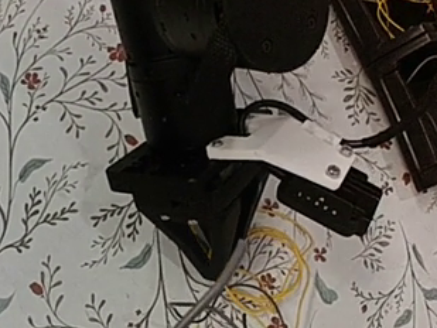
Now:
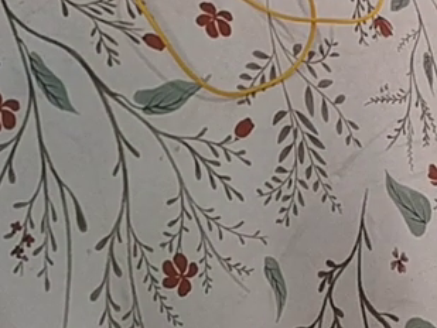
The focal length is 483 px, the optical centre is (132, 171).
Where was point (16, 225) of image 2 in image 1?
out of view
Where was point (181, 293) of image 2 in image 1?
out of view
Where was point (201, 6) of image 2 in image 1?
[272, 319]
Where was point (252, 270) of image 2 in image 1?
out of view
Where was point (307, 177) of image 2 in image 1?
out of view
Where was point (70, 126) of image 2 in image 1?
out of view
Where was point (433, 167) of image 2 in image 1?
out of view
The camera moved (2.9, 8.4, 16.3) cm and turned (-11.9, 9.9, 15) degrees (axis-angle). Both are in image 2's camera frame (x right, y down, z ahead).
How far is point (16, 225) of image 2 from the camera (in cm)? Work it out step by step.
Match in image 1: out of view, so can't triangulate
Depth by eye ≈ 16.4 cm
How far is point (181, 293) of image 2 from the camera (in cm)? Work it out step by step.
Match in image 1: out of view, so can't triangulate
Depth by eye ≈ 17.0 cm
